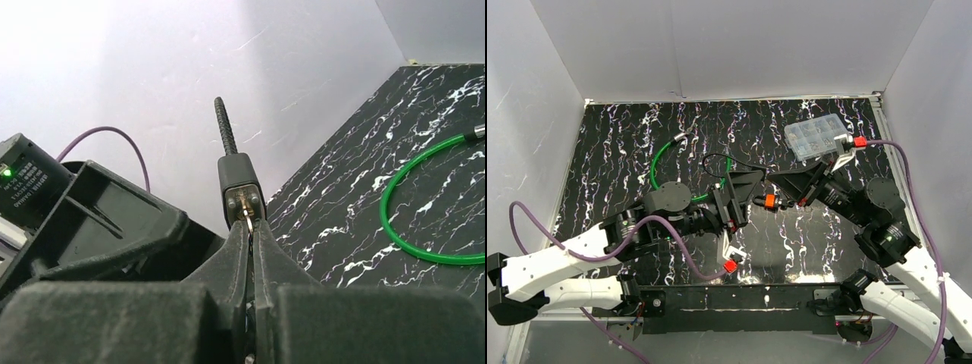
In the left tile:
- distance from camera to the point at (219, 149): 84.2cm.
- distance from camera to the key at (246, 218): 14.5cm.
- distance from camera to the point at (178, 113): 78.5cm.
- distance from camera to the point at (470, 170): 52.4cm.
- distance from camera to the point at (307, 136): 90.3cm.
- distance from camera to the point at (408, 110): 73.7cm.
